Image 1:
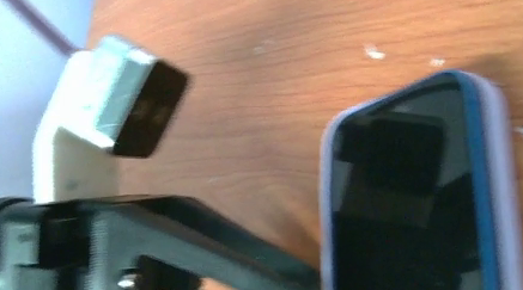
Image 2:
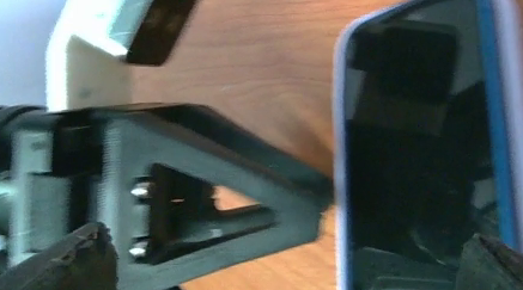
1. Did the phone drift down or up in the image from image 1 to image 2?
Up.
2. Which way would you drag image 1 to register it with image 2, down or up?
Up.
